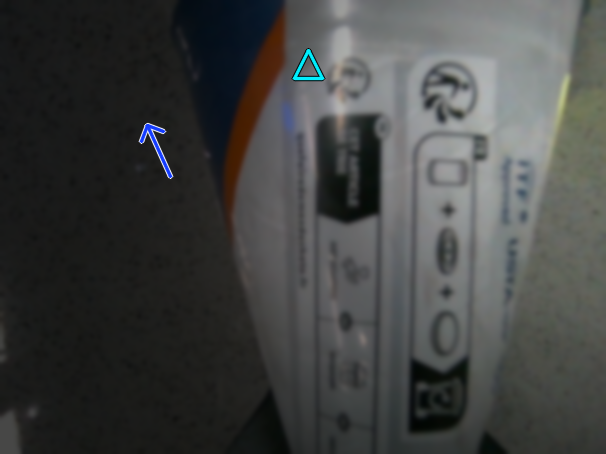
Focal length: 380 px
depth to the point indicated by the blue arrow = 0.17 meters
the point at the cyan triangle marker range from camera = 0.05 meters
